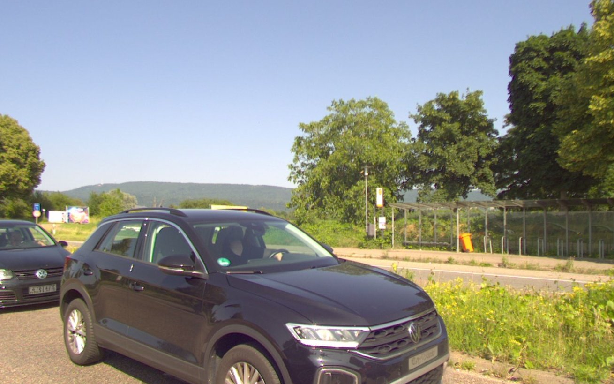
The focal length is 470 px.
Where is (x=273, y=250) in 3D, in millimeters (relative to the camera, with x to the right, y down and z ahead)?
(-345, 599, 4886)

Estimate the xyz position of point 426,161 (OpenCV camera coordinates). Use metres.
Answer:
(8.05, -2.00, 31.67)

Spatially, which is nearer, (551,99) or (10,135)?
(551,99)

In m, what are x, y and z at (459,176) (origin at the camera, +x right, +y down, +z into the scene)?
(9.47, -0.90, 29.14)

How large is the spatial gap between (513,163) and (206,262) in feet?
96.7

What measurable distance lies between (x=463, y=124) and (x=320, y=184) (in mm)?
10394

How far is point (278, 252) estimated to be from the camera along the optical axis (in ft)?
15.9

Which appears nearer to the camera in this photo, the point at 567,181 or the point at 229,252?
the point at 229,252

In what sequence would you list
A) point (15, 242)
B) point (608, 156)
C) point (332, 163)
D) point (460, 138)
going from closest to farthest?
point (15, 242)
point (608, 156)
point (460, 138)
point (332, 163)

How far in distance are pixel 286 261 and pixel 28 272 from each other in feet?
16.0

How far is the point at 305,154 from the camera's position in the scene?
3643 centimetres

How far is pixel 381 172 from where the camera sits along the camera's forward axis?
3381 cm

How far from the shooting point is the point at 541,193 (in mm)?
35092

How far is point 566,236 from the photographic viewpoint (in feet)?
84.9

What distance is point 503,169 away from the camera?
31.3 meters

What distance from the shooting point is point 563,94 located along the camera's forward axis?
23.0 m

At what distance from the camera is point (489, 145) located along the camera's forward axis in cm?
2964

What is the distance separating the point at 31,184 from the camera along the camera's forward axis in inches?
2789

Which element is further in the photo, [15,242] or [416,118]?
[416,118]

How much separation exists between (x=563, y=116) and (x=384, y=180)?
1206cm

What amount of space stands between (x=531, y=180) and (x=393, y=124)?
32.5 feet

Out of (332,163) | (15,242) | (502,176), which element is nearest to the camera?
(15,242)

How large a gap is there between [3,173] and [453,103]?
203 ft
